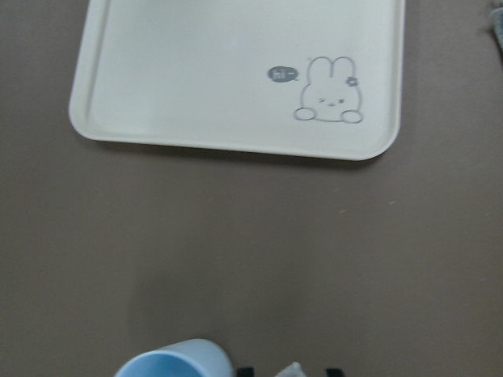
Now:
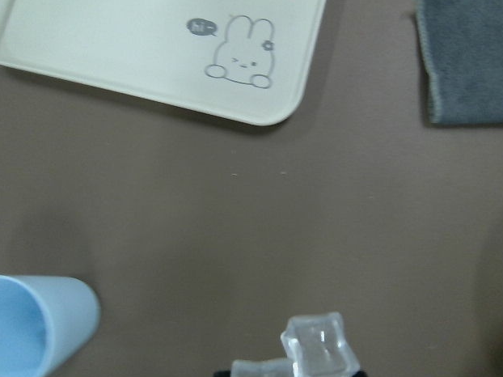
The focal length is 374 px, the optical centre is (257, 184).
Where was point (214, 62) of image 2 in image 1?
[301, 106]
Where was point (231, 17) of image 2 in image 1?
[310, 60]
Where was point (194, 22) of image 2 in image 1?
[274, 70]
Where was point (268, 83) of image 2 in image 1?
[360, 118]
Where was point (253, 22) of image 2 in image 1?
[332, 61]
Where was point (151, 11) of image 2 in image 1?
[230, 66]
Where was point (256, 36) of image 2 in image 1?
[338, 74]
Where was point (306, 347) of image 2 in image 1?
out of view
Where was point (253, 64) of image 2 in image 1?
[340, 101]
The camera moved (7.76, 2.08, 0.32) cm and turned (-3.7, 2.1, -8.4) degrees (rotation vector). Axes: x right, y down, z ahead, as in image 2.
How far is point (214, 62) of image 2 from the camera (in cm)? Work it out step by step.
In image 1: (301, 106)
Lens distortion: small
Corrected for the turn = (301, 106) rotated by (3.7, -2.1, 8.4) degrees = (301, 87)
Disparity in x = 301 - 214 = 87 px
Pixels from centre = 301 - 257 = 44 px
Depth = (focal length * move right - pixels from centre * move ahead) / disparity = (374 * 7.76 - 44 * 0.32) / 87 = (2902.24 - 14.08) / 87 = 2888.16 / 87 = 33.2 cm
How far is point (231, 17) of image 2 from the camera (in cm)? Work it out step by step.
In image 1: (310, 60)
Lens distortion: small
Corrected for the turn = (310, 60) rotated by (3.7, -2.1, 8.4) degrees = (317, 42)
Disparity in x = 317 - 231 = 86 px
Pixels from centre = 317 - 257 = 60 px
Depth = (focal length * move right - pixels from centre * move ahead) / disparity = (374 * 7.76 - 60 * 0.32) / 86 = (2902.24 - 19.2) / 86 = 2883.04 / 86 = 33.5 cm
